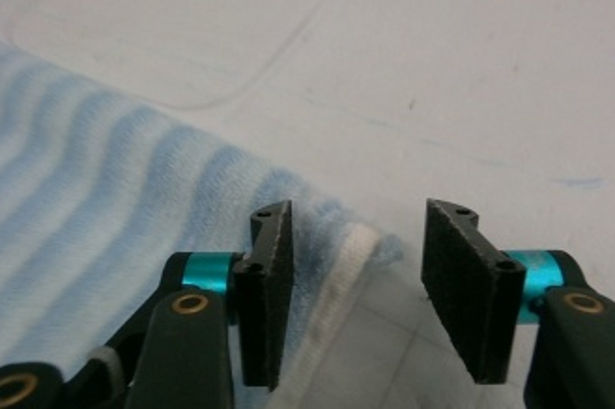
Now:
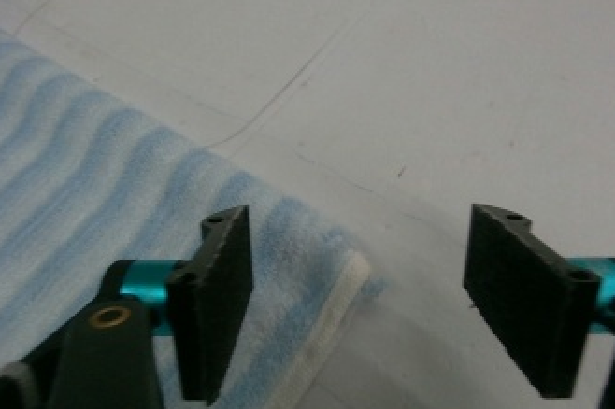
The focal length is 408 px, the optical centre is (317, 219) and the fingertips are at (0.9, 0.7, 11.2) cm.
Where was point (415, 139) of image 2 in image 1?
[422, 73]
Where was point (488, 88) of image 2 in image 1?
[487, 22]
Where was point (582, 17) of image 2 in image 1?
out of view
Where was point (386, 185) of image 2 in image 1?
[398, 117]
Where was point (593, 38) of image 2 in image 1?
out of view
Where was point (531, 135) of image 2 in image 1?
[534, 59]
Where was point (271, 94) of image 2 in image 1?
[274, 50]
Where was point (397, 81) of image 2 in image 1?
[397, 25]
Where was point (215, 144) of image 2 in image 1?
[224, 99]
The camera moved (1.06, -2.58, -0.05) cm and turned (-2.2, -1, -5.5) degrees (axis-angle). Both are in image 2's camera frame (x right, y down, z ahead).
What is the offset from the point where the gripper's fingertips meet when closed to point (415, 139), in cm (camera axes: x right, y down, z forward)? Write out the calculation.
Same point in image 1: (422, 73)
Lens distortion: small
With the camera's turn undone = (422, 73) rotated by (2.2, 1, 5.5) degrees = (446, 66)
Disparity in y = 66 - 139 = -73 px
Pixels from centre = 66 - 219 = -153 px
Depth = (focal length · move down - pixels from centre · move ahead) / disparity = (408 · (-2.58) - (-153) · (-0.05)) / (-73) = (-1052.64 - 7.65) / (-73) = -1060.29 / (-73) = 14.5 cm
Right of the camera = (x - centre x) · depth / focal length = (415 - 317) · 14.5 / 408 = 3.5 cm
Down from the camera = (y - centre y) · depth / focal length = (139 - 219) · 14.5 / 408 = -2.8 cm
Offset = (right, down, depth) - fingertips = (3.5, -2.8, 14.5) - (0.9, 0.7, 11.2) = (2.6, -3.5, 3.3) cm
Between the fingers? no
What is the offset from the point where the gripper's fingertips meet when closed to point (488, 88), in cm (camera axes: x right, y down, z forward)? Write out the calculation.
Same point in image 1: (487, 22)
Lens distortion: small
With the camera's turn undone = (487, 22) rotated by (2.2, 1, 5.5) degrees = (518, 19)
Disparity in y = 19 - 88 = -69 px
Pixels from centre = 19 - 219 = -200 px
Depth = (focal length · move down - pixels from centre · move ahead) / disparity = (408 · (-2.58) - (-200) · (-0.05)) / (-69) = (-1052.64 - 10) / (-69) = -1062.64 / (-69) = 15.4 cm
Right of the camera = (x - centre x) · depth / focal length = (488 - 317) · 15.4 / 408 = 6.5 cm
Down from the camera = (y - centre y) · depth / focal length = (88 - 219) · 15.4 / 408 = -4.9 cm
Offset = (right, down, depth) - fingertips = (6.5, -4.9, 15.4) - (0.9, 0.7, 11.2) = (5.6, -5.6, 4.2) cm
Between the fingers? no
